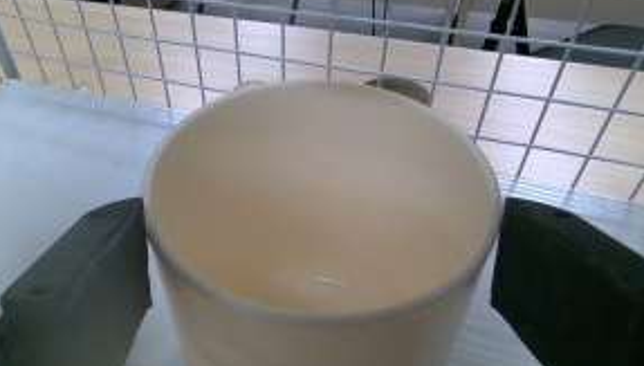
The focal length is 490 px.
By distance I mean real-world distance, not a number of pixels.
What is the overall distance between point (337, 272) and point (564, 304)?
3.90 inches

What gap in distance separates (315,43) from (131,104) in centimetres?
15.9

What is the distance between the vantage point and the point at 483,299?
197 mm

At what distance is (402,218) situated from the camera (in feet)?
0.50

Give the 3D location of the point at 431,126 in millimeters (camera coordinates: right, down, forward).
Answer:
(27, -14, 124)

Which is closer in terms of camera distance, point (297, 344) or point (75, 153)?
point (297, 344)

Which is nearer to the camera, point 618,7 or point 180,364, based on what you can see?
point 180,364

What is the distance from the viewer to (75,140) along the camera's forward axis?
279mm

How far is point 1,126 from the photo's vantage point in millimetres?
290

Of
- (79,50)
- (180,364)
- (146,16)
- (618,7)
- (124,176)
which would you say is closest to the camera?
(180,364)

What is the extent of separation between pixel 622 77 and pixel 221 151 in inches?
13.24

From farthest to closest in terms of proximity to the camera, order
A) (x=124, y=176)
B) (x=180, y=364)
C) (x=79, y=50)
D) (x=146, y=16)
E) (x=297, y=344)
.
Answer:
(x=146, y=16) > (x=79, y=50) > (x=124, y=176) > (x=180, y=364) > (x=297, y=344)

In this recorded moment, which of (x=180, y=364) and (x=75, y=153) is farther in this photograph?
(x=75, y=153)

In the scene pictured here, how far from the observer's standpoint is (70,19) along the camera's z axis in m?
0.44

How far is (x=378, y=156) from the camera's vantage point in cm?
14.7

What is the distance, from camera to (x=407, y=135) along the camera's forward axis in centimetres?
13.4

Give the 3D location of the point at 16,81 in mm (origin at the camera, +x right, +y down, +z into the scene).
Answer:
(-221, -73, 334)

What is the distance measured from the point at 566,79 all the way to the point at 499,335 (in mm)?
241

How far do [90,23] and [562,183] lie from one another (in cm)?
39.7

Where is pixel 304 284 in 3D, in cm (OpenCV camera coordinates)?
(-0.7, 3.7, 17.6)

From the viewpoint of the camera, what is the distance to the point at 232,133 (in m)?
0.14

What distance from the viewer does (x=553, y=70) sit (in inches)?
14.61

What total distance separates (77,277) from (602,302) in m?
0.08
